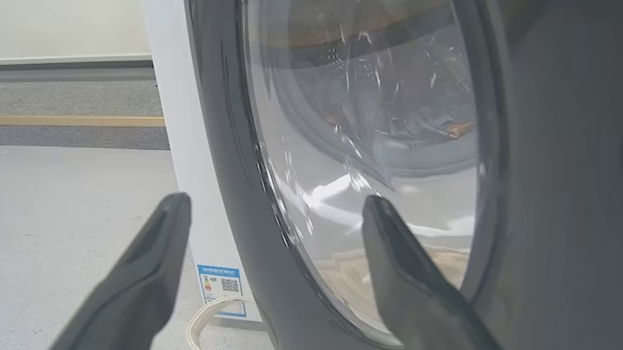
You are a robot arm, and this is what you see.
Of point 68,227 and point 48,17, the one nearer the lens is point 68,227.
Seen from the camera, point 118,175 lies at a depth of 4 ft.
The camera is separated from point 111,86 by 5 ft.
